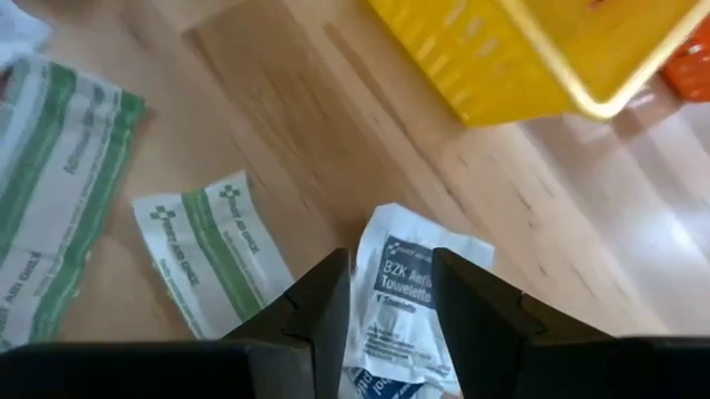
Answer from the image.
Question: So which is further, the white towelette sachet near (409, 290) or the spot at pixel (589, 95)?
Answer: That would be the white towelette sachet near (409, 290).

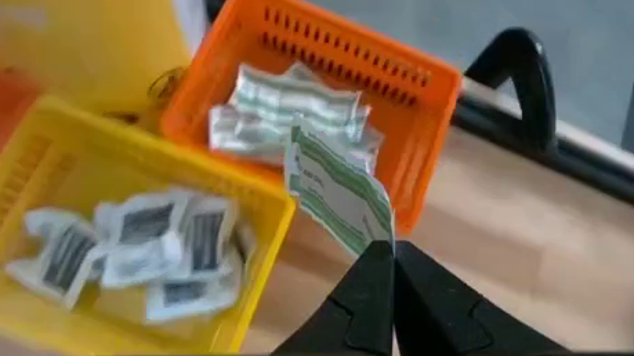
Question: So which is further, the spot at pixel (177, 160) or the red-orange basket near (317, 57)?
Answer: That would be the red-orange basket near (317, 57).

